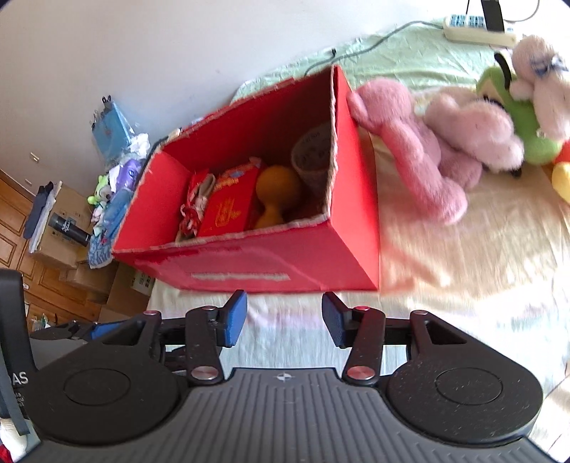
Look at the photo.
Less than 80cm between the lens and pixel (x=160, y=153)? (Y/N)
Y
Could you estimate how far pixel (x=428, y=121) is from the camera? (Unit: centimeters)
23.5cm
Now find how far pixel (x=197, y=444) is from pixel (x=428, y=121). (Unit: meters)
0.303m
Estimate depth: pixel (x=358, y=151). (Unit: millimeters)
231mm
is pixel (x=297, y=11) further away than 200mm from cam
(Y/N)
Y
